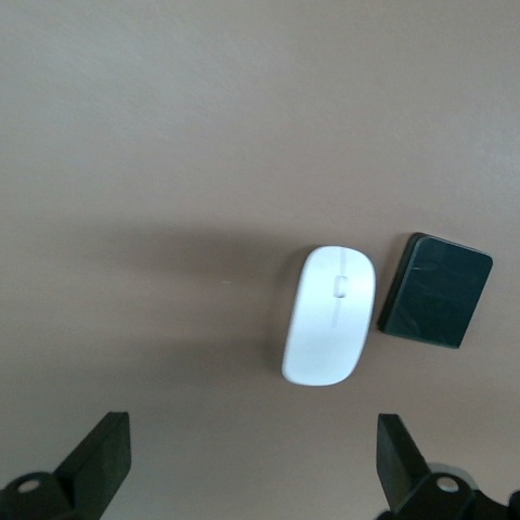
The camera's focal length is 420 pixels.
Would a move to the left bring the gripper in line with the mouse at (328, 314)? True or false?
False.
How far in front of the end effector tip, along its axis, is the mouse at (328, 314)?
0.150 metres.
